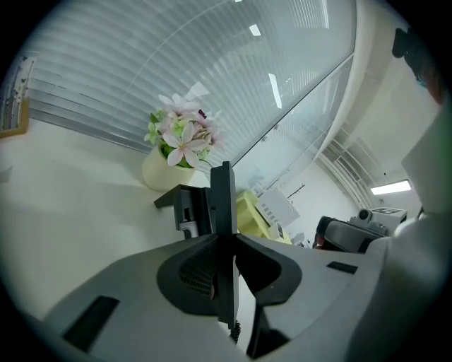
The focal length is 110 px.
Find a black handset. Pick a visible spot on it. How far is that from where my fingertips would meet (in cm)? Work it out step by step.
Where the fingertips would meet: pixel (232, 231), depth: about 11.0 cm
Black handset: pixel (224, 211), depth: about 10.2 cm
Ahead = object depth - fingertip depth = 10.2 - 11.0 = -0.8 cm
Right of the fingertips: about -0.8 cm
Down from the fingertips: about -2.4 cm
Straight-line distance = sqrt(ahead^2 + right^2 + down^2) = sqrt((-0.8)^2 + (-0.8)^2 + (-2.4)^2) = 2.7 cm
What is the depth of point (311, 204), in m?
2.680
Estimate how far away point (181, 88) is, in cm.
21.2
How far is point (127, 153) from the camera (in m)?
0.211
